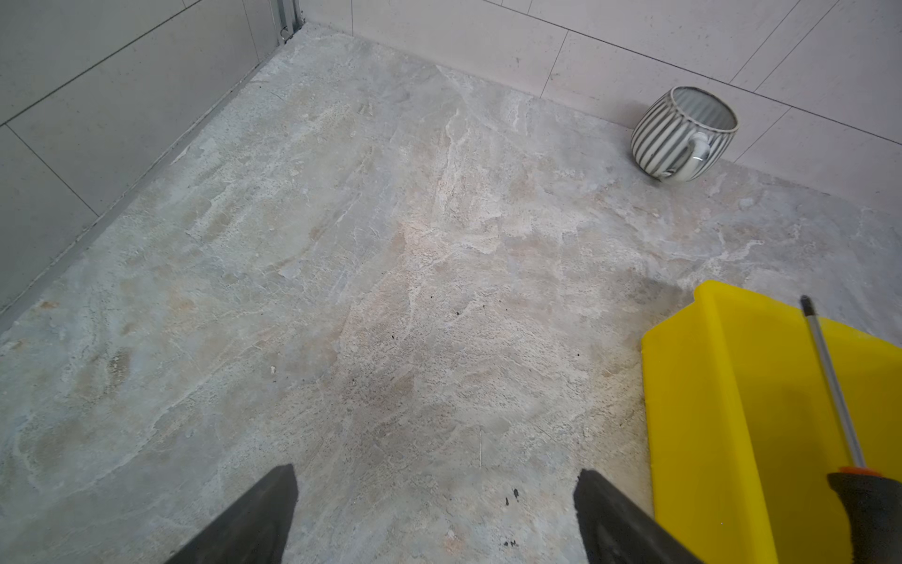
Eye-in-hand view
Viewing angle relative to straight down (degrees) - 35°
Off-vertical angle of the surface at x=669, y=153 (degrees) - 3°
